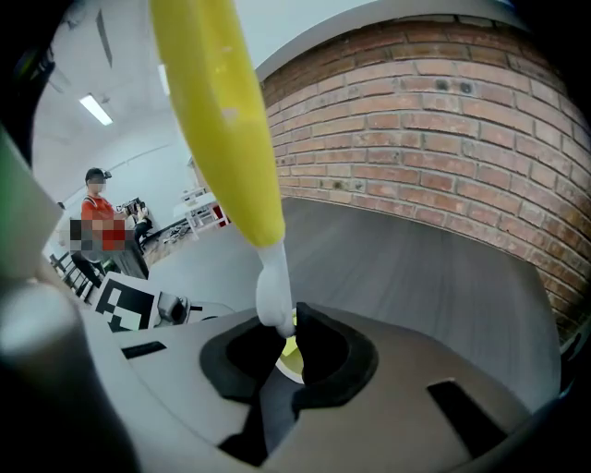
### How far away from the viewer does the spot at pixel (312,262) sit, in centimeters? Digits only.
33.4

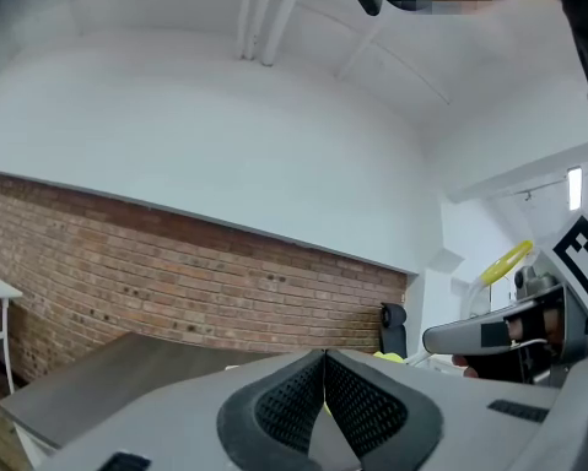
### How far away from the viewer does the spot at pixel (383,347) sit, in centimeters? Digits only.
87.1

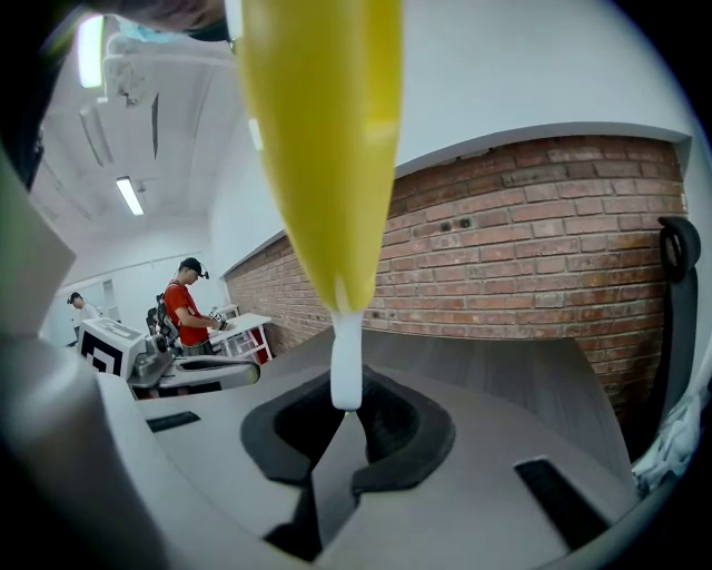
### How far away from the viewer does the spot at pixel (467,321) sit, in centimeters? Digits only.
57.5

